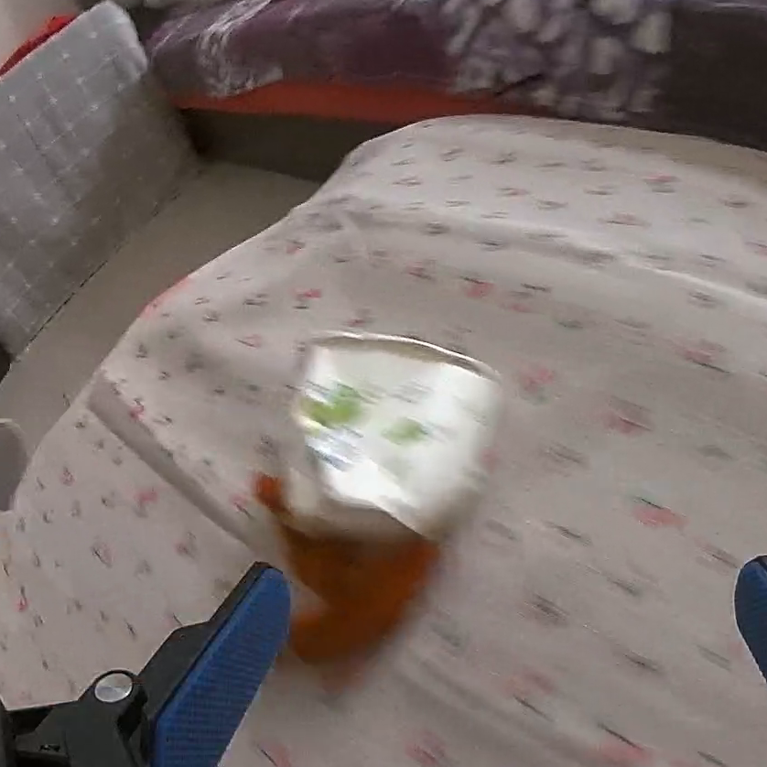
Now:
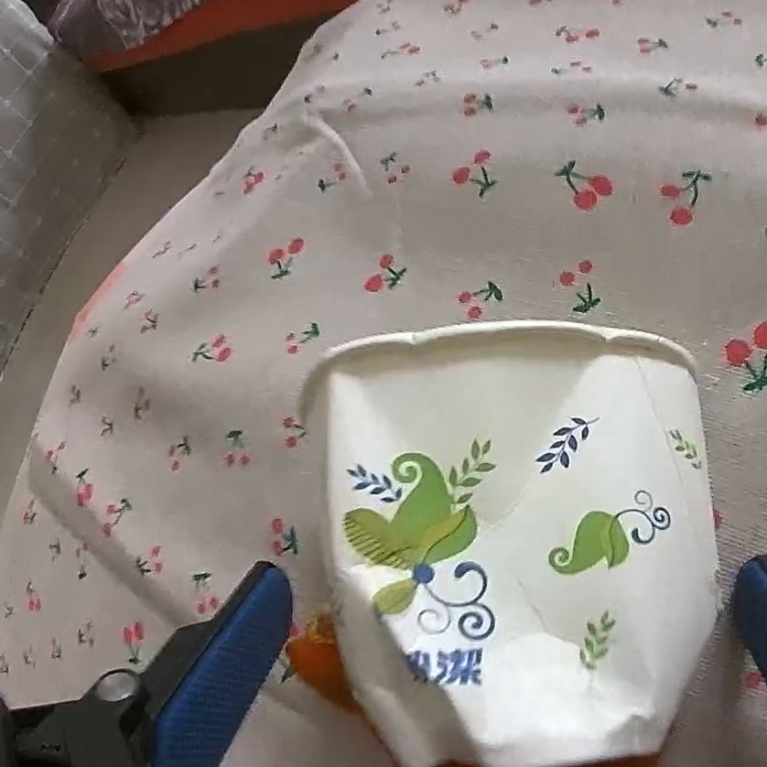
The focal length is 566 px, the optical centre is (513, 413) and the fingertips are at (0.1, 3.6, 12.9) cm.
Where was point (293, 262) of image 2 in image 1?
[311, 302]
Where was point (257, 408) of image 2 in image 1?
[270, 376]
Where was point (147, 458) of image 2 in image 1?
[190, 395]
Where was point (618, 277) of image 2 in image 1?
[477, 337]
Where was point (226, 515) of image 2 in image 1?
[235, 431]
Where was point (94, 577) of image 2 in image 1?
[127, 463]
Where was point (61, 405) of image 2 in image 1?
[129, 357]
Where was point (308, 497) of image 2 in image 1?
[288, 427]
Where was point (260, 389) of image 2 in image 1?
[275, 366]
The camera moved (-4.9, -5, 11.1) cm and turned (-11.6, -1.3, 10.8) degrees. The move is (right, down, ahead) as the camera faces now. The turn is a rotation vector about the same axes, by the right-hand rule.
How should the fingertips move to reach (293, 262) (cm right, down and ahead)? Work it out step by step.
Match in image 1: (311, 302)
Lens distortion: too large to triangulate
Estimated depth ≈ 18.1 cm
Right of the camera ≈ -7.6 cm
Down from the camera ≈ -5.2 cm
Offset = (right, down, depth) - fingertips = (-7.6, -5.2, 18.1) - (0.1, 3.6, 12.9) = (-7.7, -8.8, 5.2) cm
Is that point where the fingertips would close? no
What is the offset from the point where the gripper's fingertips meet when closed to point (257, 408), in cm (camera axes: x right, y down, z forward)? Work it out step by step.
Match in image 1: (270, 376)
Lens distortion: significant, but it mostly cancels in the depth
With the camera's turn undone = (270, 376) rotated by (11.6, 1.3, -10.8) degrees = (265, 306)
Shift in y = 306 - 408 = -102 px
Pixels from centre = 306 - 413 = -107 px
Depth = (focal length · move down - pixels from centre · move ahead) / shift = (566 · (-5) - (-107) · 11.1) / (-102) = (-2830 - (-1187.7)) / (-102) = -1642.3 / (-102) = 16.1 cm
Right of the camera ≈ -7.8 cm
Down from the camera ≈ -0.1 cm
Offset = (right, down, depth) - fingertips = (-7.8, -0.1, 16.1) - (0.1, 3.6, 12.9) = (-7.9, -3.7, 3.2) cm
Is that point where the fingertips would close? no
